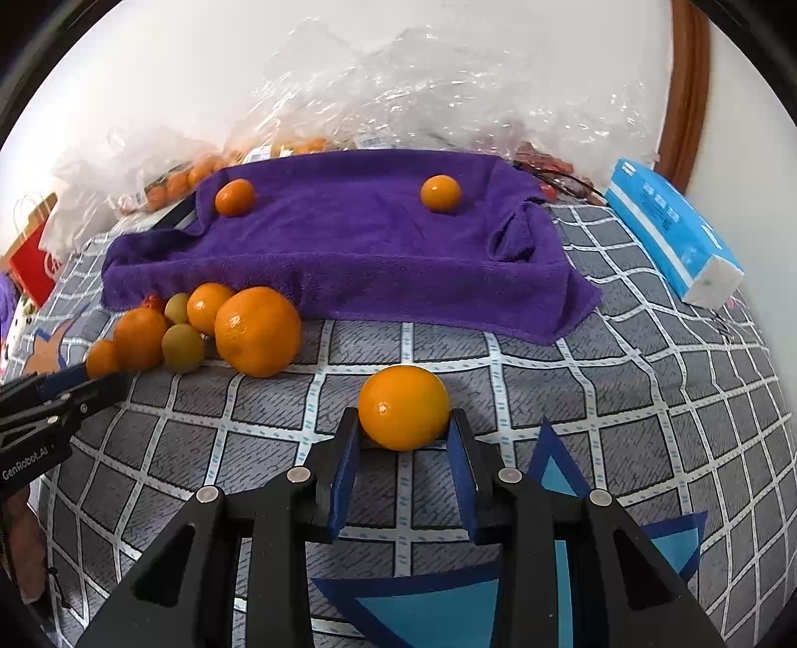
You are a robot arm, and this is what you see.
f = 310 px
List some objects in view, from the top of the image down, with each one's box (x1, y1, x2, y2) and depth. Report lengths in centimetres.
1. purple towel: [103, 150, 600, 344], 21.6 cm
2. green fruit: [164, 293, 190, 324], 15.0 cm
3. green fruit: [162, 324, 205, 374], 13.1 cm

